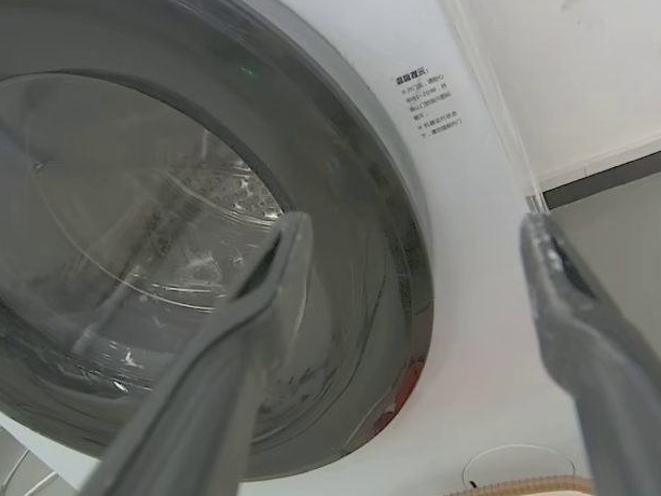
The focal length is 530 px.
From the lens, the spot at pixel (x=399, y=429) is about 546 millimetres away.
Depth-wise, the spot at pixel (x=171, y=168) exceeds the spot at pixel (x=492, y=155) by 103 millimetres.
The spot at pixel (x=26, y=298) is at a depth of 550 millimetres.
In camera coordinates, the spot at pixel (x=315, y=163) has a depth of 337 millimetres.
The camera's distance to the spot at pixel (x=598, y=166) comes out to 978 millimetres.
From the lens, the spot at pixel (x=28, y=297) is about 550 millimetres away.
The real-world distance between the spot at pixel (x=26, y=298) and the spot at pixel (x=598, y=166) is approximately 941 millimetres.
